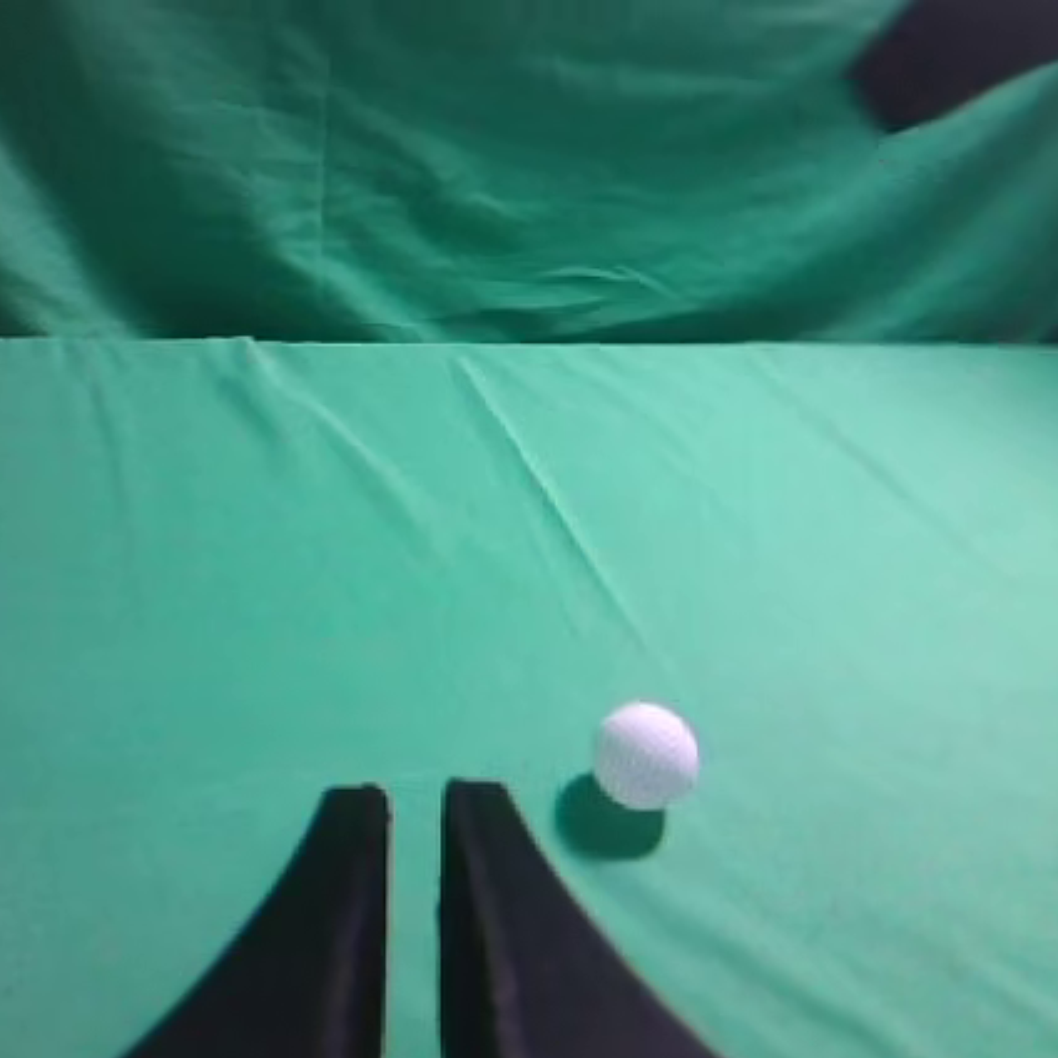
What's the grasp width for the ball at [646, 755]?
=> Approximately 1.5 inches.
How far away from the viewer does the ball at [646, 755] sit?
=> Close to 17.8 inches.
